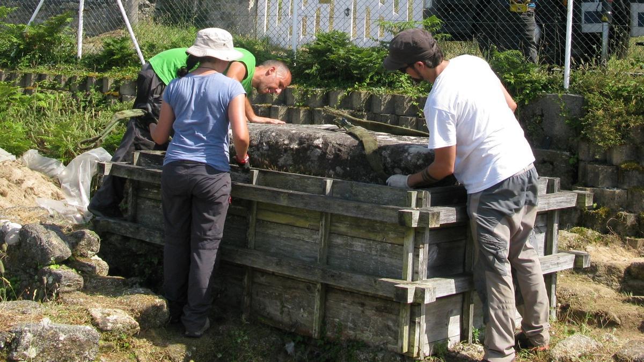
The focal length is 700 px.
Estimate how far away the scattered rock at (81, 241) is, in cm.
509.4
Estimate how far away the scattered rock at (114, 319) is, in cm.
427.7
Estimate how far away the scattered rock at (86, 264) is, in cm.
506.6
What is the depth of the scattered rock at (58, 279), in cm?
469.5
